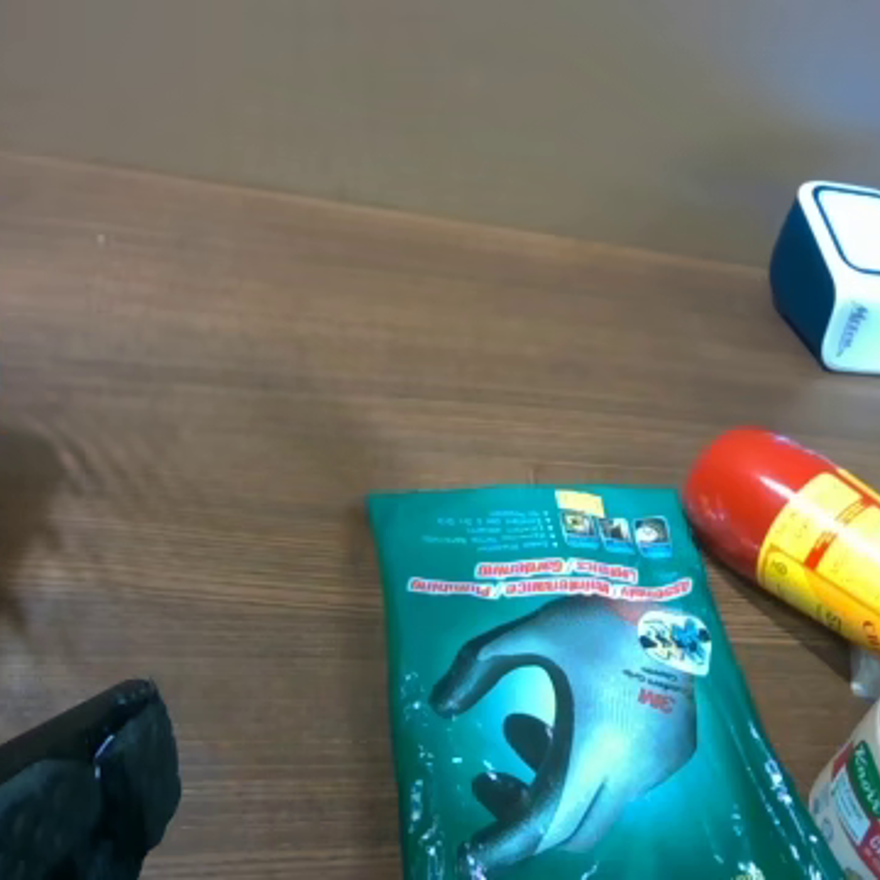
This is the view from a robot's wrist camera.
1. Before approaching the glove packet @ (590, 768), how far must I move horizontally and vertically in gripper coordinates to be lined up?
right: 0.4 inches, down: 5.0 inches
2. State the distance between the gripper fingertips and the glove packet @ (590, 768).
about 6.5 inches
